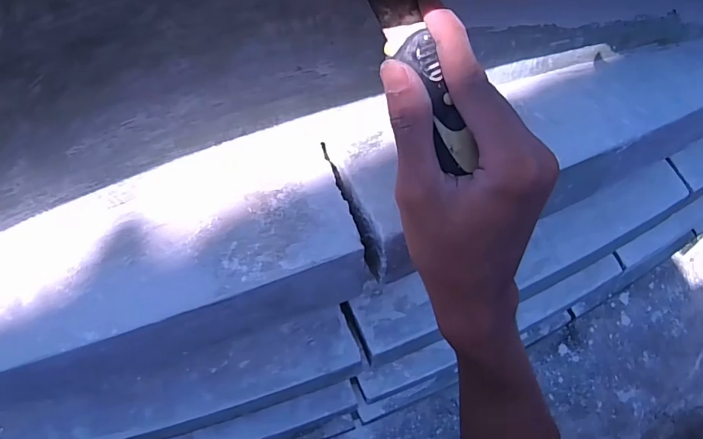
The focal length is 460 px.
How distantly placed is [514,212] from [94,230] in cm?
25.6

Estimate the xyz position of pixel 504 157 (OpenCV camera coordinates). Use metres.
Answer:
(0.065, -0.026, 0.184)

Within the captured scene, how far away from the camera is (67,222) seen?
0.274 metres

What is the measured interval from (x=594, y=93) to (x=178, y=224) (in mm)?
338

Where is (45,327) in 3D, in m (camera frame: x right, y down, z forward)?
(-0.191, 0.068, 0.234)

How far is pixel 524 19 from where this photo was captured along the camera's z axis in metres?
0.288

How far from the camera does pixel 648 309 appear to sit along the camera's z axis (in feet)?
5.074

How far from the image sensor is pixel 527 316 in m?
0.789

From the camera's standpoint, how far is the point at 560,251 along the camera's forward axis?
0.559 metres

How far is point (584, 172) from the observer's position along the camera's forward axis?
1.022ft

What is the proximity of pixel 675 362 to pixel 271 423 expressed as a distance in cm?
162.9

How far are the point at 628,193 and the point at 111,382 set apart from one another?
75.3 centimetres

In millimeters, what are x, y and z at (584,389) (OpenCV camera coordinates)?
(865, 614, 1426)

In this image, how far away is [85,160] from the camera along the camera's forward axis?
0.781 feet

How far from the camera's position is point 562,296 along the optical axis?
786 mm

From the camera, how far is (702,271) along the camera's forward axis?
63.45 inches
